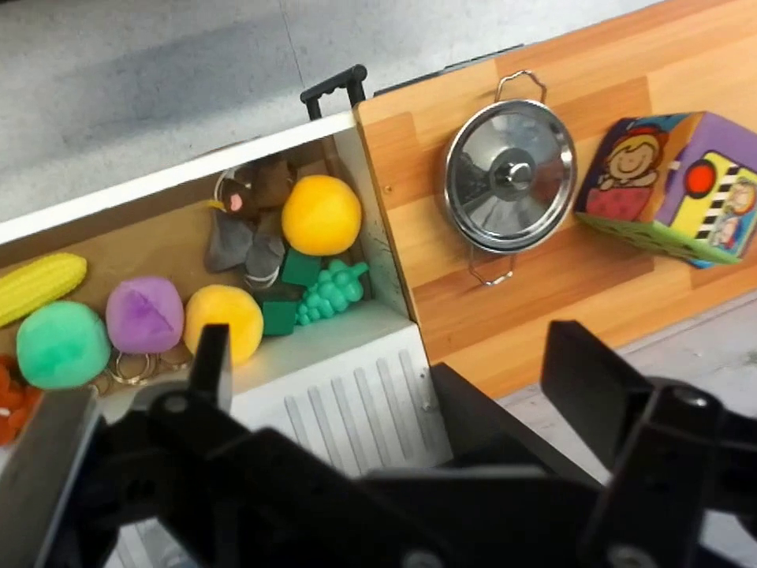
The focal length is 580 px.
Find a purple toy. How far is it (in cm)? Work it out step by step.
Pixel: (145, 302)
Edges: (106, 315), (183, 315)
Apparent span = 183 - 106 = 77 px
Real span: about 5.7 cm
Depth = focal length * real span / apparent span = 580 * 5.7 / 77 = 42.9 cm
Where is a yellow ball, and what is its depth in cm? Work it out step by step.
Pixel: (320, 215)
Edges: (321, 175), (321, 255)
Apparent span = 255 - 175 = 80 px
Real span: about 6.2 cm
Depth = focal length * real span / apparent span = 580 * 6.2 / 80 = 45.0 cm
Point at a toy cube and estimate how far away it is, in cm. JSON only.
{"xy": [685, 174], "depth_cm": 39.3}
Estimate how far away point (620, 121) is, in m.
0.444
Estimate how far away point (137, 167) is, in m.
0.898
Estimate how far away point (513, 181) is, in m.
0.417
